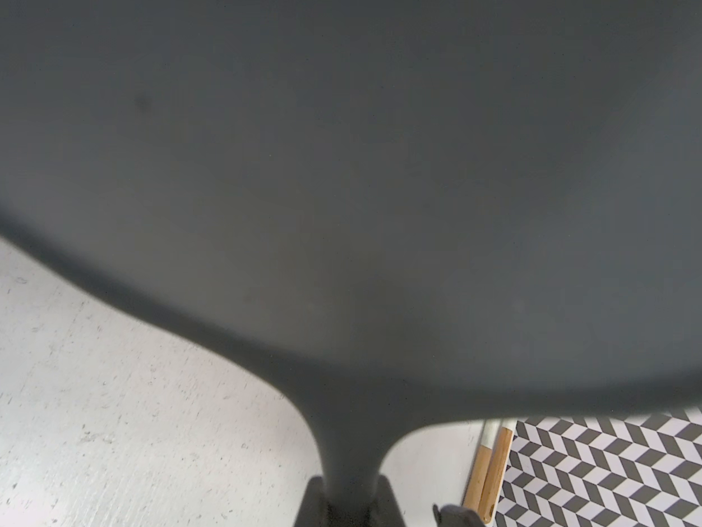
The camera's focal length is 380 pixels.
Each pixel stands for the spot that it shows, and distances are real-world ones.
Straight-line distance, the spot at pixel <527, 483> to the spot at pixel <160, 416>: 63 centimetres.
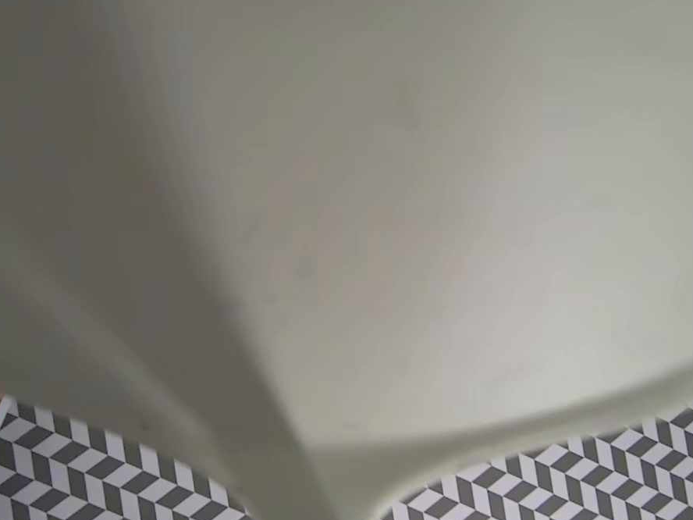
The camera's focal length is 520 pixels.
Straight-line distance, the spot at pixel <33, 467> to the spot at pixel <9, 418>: 5 centimetres.
